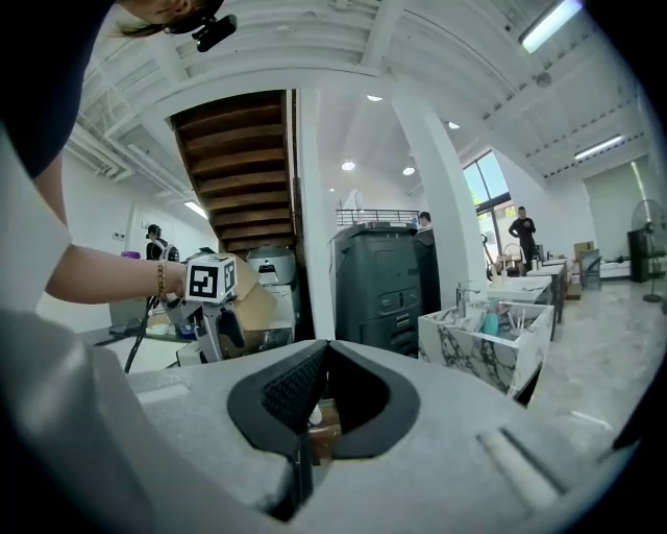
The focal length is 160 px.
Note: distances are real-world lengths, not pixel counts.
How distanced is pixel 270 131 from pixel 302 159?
91.9 centimetres

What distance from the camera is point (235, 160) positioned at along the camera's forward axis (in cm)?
140.2

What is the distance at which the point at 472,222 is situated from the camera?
74.6 cm

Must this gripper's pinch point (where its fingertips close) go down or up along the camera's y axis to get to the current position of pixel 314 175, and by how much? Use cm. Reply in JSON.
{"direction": "up", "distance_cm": 57.0}

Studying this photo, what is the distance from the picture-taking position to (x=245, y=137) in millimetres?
1226

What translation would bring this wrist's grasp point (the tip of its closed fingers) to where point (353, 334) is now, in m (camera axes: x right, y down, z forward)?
(0.140, 0.372, 0.789)

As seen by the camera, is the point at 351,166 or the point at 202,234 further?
the point at 351,166

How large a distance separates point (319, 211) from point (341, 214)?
505.0cm

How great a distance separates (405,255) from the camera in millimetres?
966

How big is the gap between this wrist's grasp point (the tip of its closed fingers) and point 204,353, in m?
0.248

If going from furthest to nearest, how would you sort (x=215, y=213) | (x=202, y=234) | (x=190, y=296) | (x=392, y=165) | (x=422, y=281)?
(x=392, y=165) > (x=202, y=234) > (x=215, y=213) > (x=422, y=281) > (x=190, y=296)

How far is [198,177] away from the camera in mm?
1436

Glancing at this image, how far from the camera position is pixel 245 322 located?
0.565 m

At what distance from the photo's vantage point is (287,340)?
0.445 meters

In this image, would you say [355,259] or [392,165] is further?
[392,165]

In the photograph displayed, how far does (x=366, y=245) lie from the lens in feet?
2.994

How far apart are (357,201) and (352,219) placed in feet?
2.374

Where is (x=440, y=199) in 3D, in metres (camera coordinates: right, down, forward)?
(0.695, -0.411, 0.848)

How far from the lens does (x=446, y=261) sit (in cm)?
86.6

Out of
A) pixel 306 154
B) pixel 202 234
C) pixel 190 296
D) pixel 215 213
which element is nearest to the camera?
pixel 190 296

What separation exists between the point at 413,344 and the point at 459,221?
815 mm

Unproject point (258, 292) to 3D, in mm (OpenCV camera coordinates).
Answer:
(-423, 167, 857)

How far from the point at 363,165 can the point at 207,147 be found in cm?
534.9

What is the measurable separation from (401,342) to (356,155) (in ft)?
18.641

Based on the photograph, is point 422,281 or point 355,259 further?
point 422,281

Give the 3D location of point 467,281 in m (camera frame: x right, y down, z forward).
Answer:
(0.768, 0.098, 0.725)

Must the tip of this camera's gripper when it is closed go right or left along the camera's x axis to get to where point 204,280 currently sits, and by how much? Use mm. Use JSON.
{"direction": "left", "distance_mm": 198}
